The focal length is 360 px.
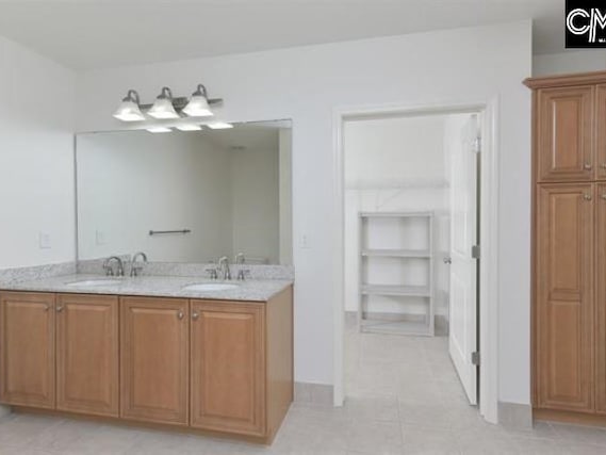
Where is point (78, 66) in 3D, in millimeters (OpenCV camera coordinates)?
(-1689, -1212, 2777)

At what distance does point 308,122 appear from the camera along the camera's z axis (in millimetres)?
2440

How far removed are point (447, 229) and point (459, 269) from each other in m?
1.28

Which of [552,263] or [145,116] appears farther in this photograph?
[145,116]

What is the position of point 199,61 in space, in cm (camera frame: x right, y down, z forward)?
(-74, -120, 262)

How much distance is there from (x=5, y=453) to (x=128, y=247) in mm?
1378

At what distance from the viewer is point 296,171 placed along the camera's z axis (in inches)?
97.2

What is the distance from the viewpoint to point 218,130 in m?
2.62

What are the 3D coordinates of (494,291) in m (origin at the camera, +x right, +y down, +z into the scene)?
(1.17, 0.39, 2.15)

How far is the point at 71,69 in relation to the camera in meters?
2.83

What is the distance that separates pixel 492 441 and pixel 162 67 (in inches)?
128

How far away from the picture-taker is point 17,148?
2464 millimetres

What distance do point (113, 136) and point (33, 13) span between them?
0.90m

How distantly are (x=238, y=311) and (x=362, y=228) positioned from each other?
271 centimetres

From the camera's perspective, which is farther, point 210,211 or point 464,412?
point 210,211

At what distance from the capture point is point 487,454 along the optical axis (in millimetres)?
1879

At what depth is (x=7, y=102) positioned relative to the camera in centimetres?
240

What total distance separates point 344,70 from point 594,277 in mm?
1951

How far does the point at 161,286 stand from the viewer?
7.45 ft

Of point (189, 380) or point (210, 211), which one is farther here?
point (210, 211)

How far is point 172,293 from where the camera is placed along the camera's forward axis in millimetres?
2054
